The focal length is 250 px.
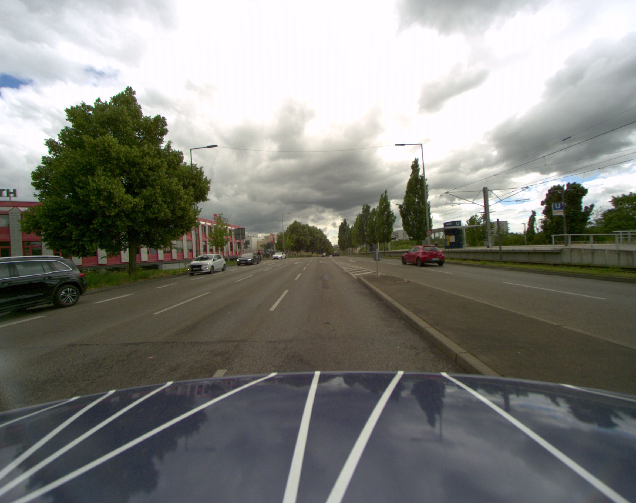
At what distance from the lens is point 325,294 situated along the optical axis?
28.6 feet

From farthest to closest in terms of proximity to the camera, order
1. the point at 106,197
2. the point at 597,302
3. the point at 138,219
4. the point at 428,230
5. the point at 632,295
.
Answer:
the point at 428,230 → the point at 138,219 → the point at 106,197 → the point at 632,295 → the point at 597,302

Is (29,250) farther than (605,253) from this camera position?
Yes

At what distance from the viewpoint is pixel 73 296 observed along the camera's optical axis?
8.14 meters

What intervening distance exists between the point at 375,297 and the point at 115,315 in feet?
24.5

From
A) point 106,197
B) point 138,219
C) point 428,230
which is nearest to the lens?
point 106,197

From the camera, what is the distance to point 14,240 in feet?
82.5

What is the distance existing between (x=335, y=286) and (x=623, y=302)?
26.7ft

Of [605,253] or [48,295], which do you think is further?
[605,253]

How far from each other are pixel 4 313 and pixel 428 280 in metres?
14.0

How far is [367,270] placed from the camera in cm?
1627

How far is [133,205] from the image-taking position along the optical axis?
1223 centimetres

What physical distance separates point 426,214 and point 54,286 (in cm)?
2675

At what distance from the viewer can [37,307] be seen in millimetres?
7069

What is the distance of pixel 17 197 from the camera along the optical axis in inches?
1017

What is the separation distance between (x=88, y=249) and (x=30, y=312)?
7.40m

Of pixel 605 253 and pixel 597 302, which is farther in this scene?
pixel 605 253

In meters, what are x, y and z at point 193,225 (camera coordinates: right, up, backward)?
(-9.83, 2.08, -19.55)

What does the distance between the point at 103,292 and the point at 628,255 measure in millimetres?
27118

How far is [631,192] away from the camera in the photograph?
5472 centimetres

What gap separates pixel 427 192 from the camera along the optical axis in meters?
23.3

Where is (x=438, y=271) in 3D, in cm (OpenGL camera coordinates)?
(719, -117, -1459)

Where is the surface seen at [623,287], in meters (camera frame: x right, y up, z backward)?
(10.00, -1.17, -8.02)
